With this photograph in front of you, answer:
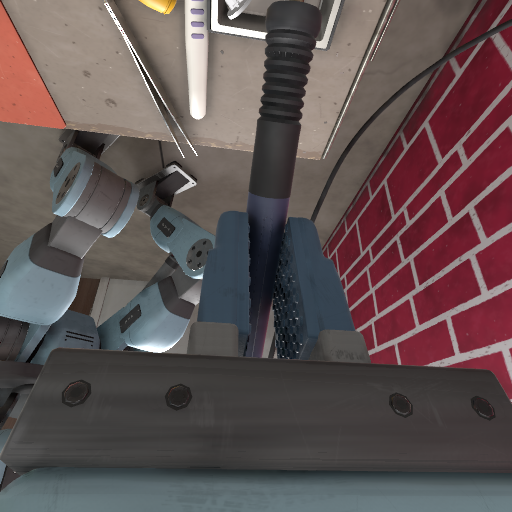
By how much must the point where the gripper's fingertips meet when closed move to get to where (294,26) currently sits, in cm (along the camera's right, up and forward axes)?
(0.9, 6.4, -3.8)

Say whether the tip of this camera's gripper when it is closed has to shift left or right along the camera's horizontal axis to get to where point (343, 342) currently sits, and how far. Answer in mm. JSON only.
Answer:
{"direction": "right", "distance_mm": 19}

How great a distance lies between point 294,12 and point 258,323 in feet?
0.354

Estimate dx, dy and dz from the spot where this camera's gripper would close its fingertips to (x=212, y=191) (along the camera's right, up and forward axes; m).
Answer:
(-0.178, 0.259, 1.169)

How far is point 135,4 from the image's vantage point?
0.170 meters

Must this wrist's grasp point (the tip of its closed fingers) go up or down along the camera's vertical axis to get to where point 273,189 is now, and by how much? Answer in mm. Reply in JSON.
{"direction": "up", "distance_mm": 21}

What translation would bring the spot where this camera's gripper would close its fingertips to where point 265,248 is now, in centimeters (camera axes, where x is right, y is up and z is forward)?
(0.2, 0.1, -1.0)

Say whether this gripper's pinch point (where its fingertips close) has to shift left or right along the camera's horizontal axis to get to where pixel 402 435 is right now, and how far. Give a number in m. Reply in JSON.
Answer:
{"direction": "right", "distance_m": 0.025}

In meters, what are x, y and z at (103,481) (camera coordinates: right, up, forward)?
(-0.023, -0.034, 0.049)

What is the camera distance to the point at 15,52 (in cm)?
19.2

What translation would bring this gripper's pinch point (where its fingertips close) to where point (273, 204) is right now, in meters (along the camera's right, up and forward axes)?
(0.004, 0.016, -0.017)

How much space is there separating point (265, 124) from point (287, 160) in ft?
0.045

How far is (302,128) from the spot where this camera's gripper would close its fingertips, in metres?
0.142

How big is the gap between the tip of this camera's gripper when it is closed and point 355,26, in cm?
14.2

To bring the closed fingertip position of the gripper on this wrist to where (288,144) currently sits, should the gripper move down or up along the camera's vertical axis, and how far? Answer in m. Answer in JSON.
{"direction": "up", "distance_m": 0.035}

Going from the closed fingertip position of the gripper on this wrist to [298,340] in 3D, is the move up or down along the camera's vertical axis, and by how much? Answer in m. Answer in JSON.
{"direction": "down", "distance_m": 0.025}

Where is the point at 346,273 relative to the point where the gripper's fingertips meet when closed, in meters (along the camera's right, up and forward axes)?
(0.369, -0.074, 1.190)

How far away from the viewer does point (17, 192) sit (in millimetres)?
1335

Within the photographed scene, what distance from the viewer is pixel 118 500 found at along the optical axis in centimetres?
4.7
